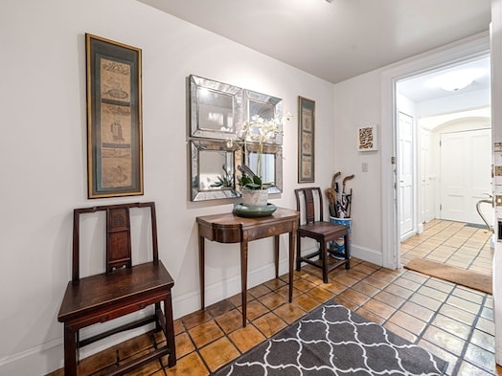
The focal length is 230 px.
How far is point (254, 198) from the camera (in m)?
1.946
